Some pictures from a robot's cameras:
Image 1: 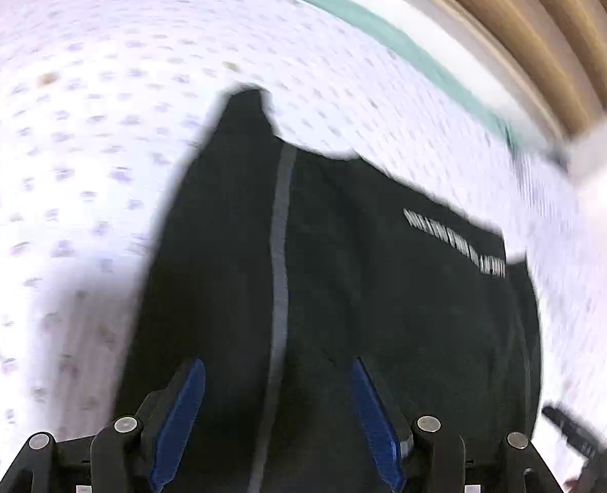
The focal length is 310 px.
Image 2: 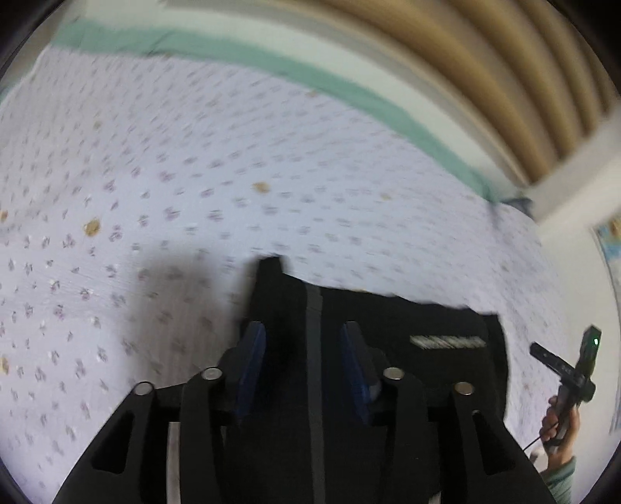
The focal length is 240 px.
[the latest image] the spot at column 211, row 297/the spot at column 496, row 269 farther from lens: spot at column 496, row 269
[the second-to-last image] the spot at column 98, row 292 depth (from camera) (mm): 210
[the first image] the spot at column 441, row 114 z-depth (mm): 651
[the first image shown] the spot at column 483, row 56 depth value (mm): 663
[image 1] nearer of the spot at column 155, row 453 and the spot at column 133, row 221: spot at column 155, row 453
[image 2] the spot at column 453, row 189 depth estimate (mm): 597
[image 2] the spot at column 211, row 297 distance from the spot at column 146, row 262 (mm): 88
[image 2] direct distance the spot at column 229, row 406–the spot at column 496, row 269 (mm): 809
